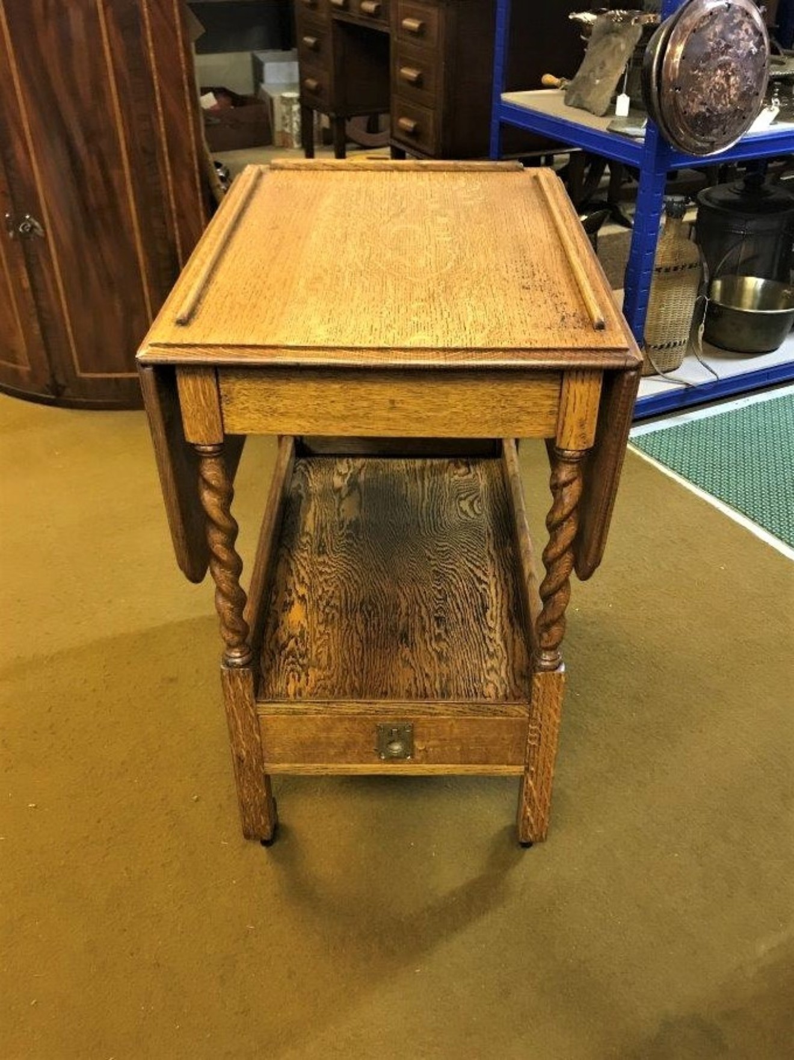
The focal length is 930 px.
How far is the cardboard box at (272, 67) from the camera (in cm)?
451.6
